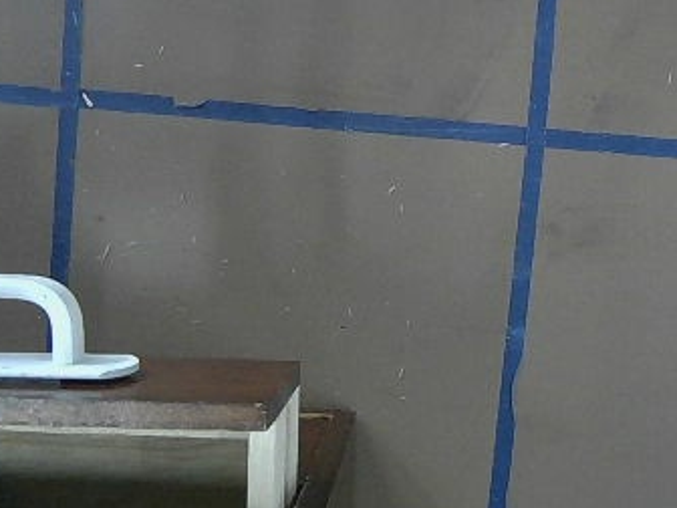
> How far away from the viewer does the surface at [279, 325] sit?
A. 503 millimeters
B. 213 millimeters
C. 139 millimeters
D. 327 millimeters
A
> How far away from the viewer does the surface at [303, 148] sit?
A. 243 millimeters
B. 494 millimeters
B
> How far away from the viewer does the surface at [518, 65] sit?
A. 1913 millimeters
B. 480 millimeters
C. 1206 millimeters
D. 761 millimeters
B
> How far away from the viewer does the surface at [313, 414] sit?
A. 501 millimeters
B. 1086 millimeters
A
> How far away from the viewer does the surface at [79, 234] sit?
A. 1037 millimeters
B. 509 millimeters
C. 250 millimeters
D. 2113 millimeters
B
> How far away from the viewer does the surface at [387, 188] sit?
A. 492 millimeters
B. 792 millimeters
A
